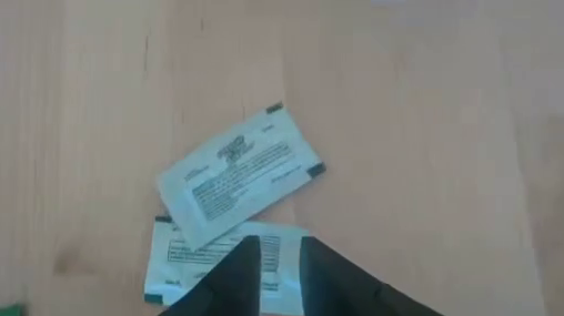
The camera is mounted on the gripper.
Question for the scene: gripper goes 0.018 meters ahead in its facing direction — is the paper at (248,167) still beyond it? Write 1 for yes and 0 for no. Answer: 1
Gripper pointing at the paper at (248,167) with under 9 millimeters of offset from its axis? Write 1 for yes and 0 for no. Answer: 0
